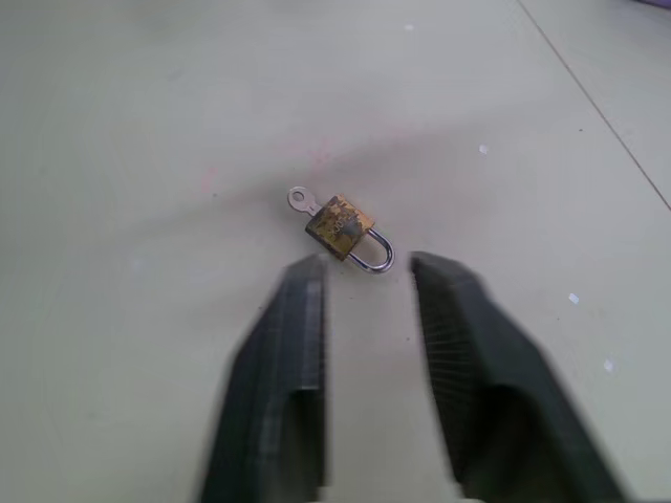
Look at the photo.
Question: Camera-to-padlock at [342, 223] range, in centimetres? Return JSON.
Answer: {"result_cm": 18.1}

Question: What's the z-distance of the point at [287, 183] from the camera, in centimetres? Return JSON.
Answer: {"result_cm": 19.8}

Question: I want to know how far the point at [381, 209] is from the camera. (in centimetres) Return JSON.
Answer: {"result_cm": 20.0}

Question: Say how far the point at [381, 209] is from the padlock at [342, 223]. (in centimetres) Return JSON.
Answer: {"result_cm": 2.8}

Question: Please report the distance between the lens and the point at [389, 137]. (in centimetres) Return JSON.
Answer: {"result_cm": 21.9}

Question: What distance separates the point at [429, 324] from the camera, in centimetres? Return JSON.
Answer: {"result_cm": 8.5}

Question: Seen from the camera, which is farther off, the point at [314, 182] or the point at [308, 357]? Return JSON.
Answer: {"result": "point at [314, 182]"}

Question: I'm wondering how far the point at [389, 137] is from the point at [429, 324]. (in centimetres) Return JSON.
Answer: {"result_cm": 15.4}

